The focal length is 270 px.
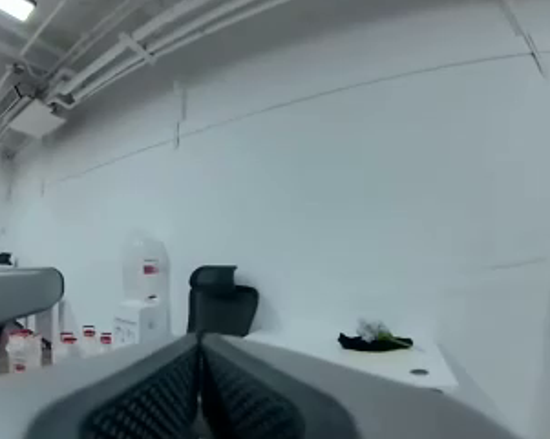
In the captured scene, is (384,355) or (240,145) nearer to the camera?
(384,355)

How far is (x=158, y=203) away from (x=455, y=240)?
2011mm

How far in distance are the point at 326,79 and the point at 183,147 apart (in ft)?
3.906

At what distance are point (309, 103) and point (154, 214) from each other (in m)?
1.453

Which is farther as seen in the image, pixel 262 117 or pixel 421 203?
pixel 262 117

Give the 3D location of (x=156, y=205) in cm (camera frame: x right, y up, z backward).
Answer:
(-95.8, 10.4, -206.4)

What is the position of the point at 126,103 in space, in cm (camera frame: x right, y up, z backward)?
(-153.1, 124.3, -243.6)

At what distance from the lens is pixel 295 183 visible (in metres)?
1.689

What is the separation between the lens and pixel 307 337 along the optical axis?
1.490 m

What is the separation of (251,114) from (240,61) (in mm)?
542

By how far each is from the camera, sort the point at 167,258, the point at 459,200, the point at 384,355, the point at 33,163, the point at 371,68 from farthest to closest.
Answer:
the point at 33,163, the point at 167,258, the point at 371,68, the point at 459,200, the point at 384,355

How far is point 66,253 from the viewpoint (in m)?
2.433

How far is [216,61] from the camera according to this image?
2083 millimetres

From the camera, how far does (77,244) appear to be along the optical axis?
2.378 m

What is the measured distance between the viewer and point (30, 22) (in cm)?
165.5

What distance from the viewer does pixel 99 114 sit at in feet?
8.539

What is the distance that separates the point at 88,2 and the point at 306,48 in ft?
7.201

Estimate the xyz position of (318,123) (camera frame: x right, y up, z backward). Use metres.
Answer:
(0.291, 0.597, -1.688)

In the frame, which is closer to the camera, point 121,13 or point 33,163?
point 121,13

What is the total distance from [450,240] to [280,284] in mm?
945

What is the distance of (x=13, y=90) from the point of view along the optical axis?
1955 mm

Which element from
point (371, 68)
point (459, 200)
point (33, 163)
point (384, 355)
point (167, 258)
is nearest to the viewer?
point (384, 355)

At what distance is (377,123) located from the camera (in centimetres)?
156.0
